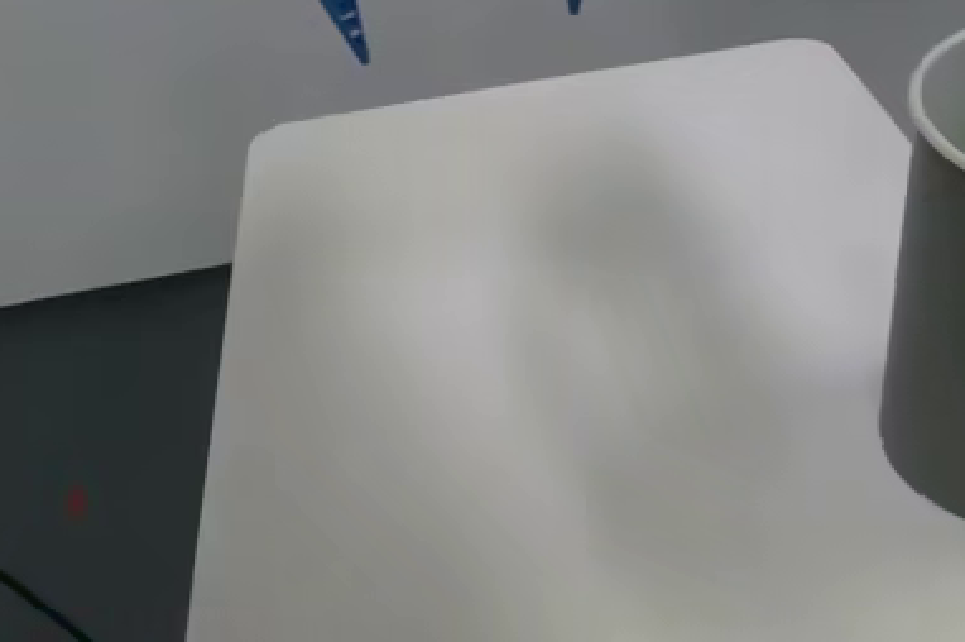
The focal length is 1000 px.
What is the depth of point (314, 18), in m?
1.771
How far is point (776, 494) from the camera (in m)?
0.615
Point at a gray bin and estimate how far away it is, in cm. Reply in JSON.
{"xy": [958, 294], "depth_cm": 49.0}
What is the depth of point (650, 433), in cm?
66.8
